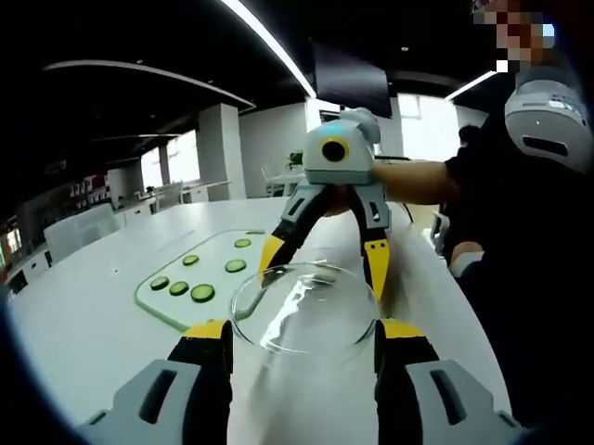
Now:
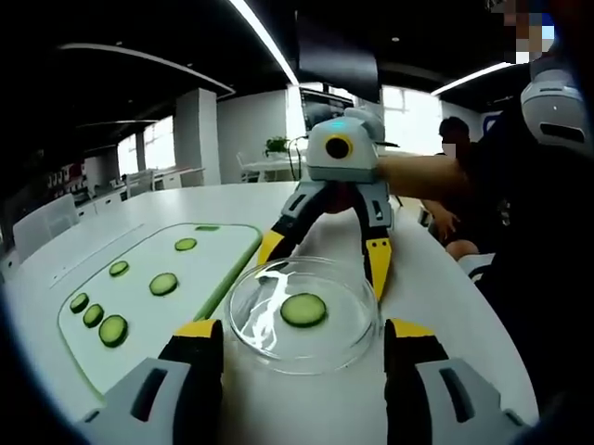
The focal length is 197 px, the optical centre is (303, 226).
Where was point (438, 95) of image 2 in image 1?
[452, 100]
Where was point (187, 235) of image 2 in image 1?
[240, 238]
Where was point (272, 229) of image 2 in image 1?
moved
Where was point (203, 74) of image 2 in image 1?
[223, 90]
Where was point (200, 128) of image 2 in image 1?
[223, 142]
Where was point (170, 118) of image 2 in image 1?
[192, 132]
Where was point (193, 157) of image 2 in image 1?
[218, 170]
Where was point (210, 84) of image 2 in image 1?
[230, 99]
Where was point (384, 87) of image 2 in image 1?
[399, 95]
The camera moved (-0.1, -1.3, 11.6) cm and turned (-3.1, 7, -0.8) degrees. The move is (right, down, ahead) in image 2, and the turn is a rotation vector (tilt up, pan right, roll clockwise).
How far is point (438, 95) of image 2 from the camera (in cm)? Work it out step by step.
In image 1: (452, 100)
Lens distortion: too large to triangulate
Depth by eye ≈ 332.0 cm
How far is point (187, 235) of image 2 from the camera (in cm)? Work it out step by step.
In image 1: (240, 238)
Lens distortion: too large to triangulate
Depth by eye ≈ 26.4 cm
